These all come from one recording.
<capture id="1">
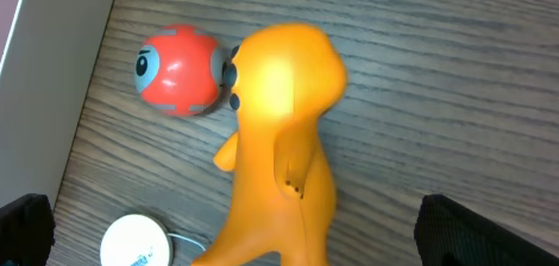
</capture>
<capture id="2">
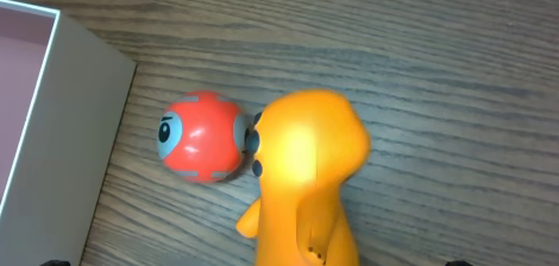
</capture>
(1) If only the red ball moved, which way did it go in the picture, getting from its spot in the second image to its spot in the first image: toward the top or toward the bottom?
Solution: Toward the top
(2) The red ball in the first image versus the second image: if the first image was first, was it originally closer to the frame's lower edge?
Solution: No
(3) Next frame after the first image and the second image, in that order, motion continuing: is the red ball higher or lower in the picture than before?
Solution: Lower
